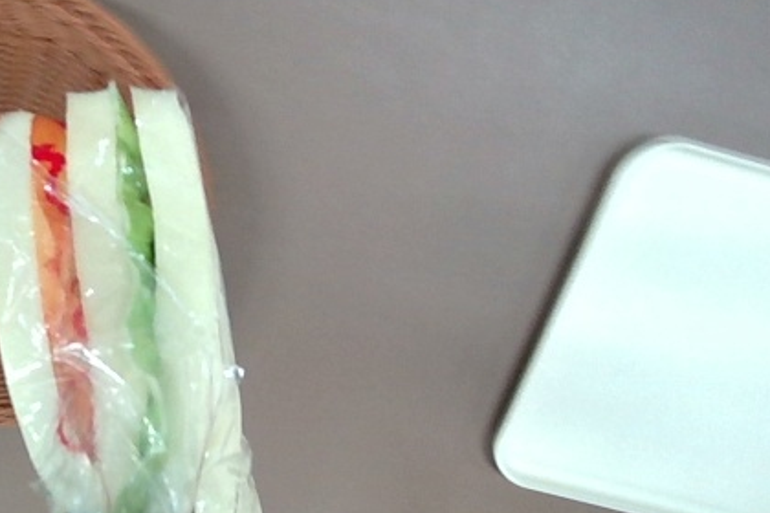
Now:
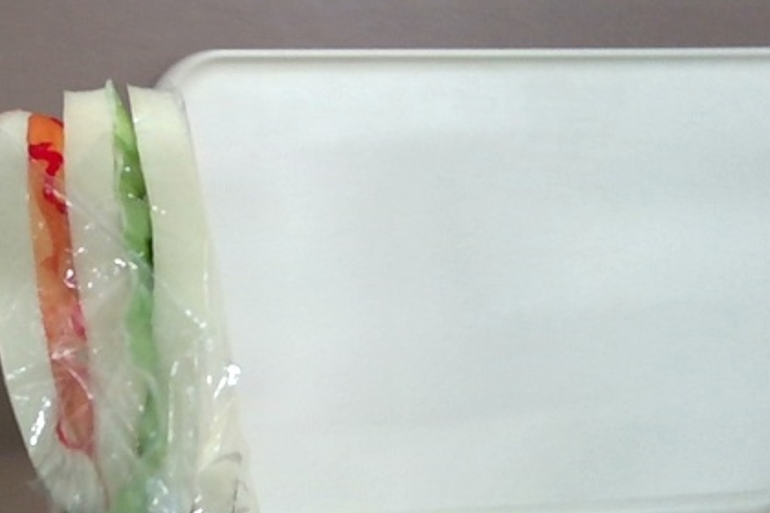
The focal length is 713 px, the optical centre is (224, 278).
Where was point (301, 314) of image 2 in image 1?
[653, 328]
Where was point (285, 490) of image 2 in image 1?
[583, 444]
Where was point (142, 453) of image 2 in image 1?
moved
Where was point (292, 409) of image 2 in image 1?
[615, 391]
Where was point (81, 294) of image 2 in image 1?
moved
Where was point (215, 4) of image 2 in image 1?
[696, 102]
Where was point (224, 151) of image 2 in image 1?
[655, 203]
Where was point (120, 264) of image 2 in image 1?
moved
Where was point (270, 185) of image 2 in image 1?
[674, 236]
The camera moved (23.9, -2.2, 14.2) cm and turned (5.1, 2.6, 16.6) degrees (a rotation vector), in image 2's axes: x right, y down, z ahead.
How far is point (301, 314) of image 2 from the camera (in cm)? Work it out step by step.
Match in image 1: (653, 328)
Lens distortion: small
With the camera's turn undone = (653, 328) rotated by (-5.1, -2.6, -16.6) degrees = (617, 272)
Shift in x = 617 − 301 = 316 px
Pixels from centre = 617 − 224 = 393 px
Depth = (focal length × move right − pixels from centre × move ahead) / shift = (713 × 23.9 − 393 × 14.2) / 316 = (17040.7 − 5580.6) / 316 = 11460.1 / 316 = 36.3 cm
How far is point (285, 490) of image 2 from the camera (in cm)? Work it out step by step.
Match in image 1: (583, 444)
Lens distortion: small
With the camera's turn undone = (583, 444) rotated by (-5.1, -2.6, -16.6) degrees = (591, 401)
Shift in x = 591 − 285 = 306 px
Pixels from centre = 591 − 224 = 367 px
Depth = (focal length × move right − pixels from centre × move ahead) / shift = (713 × 23.9 − 367 × 14.2) / 306 = (17040.7 − 5211.4) / 306 = 11829.3 / 306 = 38.7 cm
